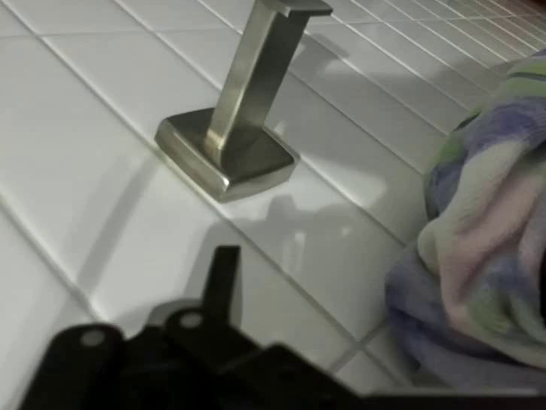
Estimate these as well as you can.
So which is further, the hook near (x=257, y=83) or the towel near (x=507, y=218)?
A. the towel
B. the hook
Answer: B.
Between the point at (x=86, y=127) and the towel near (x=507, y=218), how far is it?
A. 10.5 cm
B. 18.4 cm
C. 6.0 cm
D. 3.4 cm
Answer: B.
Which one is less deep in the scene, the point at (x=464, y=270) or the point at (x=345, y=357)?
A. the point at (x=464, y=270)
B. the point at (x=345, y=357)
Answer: A.
